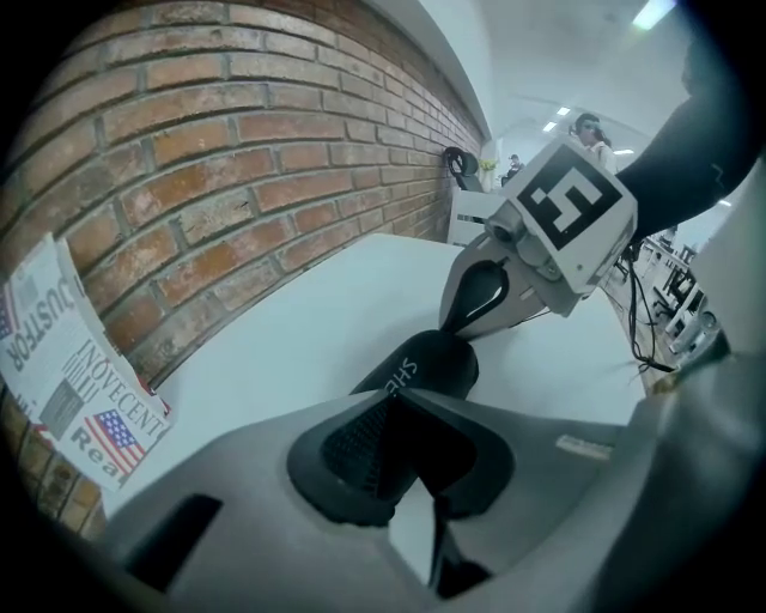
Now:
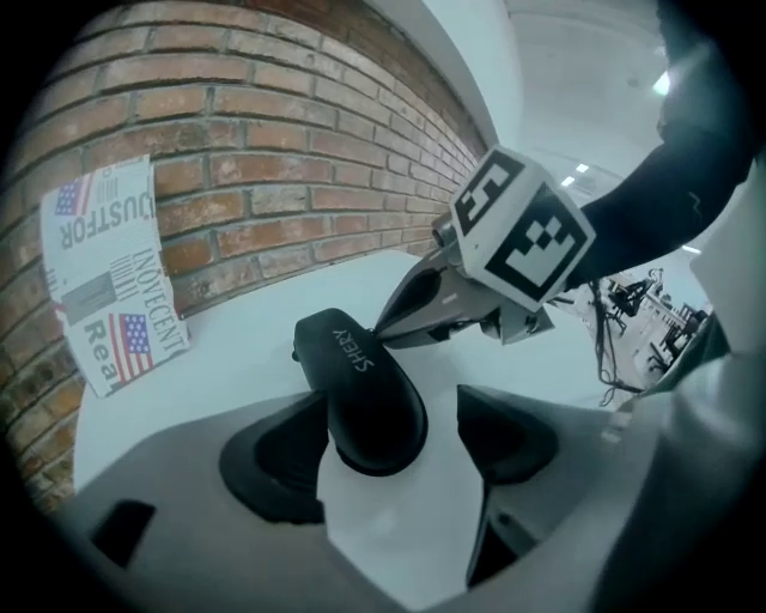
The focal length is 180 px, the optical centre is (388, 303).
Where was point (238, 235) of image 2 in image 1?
[182, 275]
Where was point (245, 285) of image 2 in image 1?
[211, 326]
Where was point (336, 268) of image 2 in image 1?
[313, 273]
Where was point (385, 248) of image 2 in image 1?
[367, 233]
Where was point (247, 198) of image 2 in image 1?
[176, 228]
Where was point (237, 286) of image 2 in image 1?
[202, 331]
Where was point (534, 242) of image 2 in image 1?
moved
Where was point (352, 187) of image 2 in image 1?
[307, 171]
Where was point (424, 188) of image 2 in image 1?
[399, 154]
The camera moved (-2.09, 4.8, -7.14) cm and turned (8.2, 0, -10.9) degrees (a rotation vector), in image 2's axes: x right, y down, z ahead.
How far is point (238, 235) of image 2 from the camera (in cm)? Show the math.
In image 1: (182, 275)
Lens distortion: too large to triangulate
Depth by eye ≈ 24.5 cm
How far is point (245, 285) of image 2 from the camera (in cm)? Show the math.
In image 1: (211, 326)
Lens distortion: too large to triangulate
Depth by eye ≈ 28.6 cm
